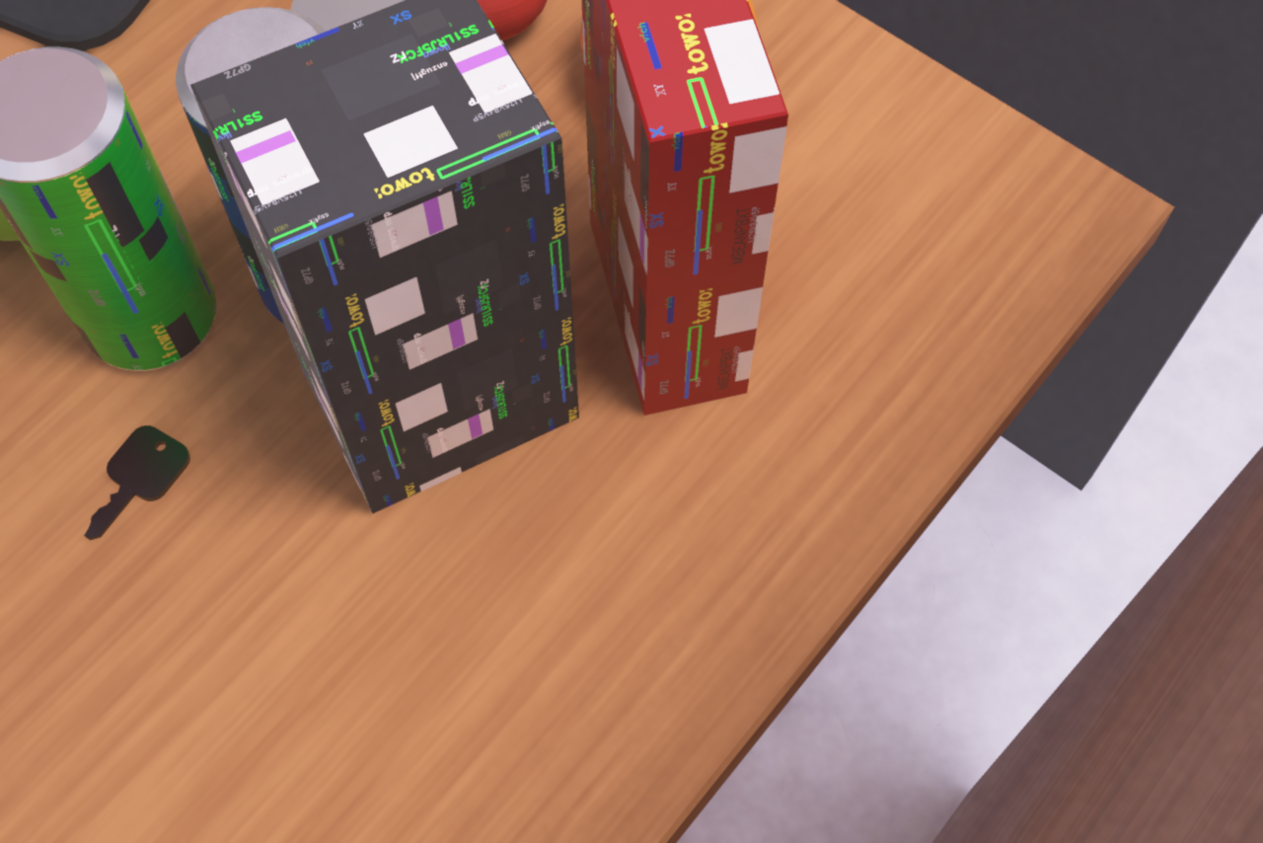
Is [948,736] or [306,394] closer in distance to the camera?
[306,394]

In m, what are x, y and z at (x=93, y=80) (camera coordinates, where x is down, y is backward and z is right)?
(-0.109, -0.500, -0.172)

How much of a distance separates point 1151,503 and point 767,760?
1.472ft

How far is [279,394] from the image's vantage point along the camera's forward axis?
0.601m

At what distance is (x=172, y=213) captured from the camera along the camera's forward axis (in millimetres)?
553

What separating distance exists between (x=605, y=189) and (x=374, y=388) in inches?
4.72

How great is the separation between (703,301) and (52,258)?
221 millimetres

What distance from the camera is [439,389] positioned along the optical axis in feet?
1.719

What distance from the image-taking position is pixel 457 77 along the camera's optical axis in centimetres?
44.6

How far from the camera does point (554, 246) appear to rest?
0.484 metres

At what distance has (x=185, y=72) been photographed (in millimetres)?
502

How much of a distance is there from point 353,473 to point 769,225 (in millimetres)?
185

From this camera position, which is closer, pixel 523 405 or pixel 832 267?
pixel 523 405

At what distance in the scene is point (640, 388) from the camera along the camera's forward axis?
1.927 feet

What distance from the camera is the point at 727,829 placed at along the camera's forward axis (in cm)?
135.1

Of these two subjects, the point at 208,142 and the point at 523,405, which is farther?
the point at 523,405

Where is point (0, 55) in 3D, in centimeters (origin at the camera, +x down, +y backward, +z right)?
(-15.8, -67.3, -27.2)

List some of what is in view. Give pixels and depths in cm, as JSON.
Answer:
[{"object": "box", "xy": [408, 236], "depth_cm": 44.1}, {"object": "key", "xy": [140, 474], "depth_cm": 58.3}]
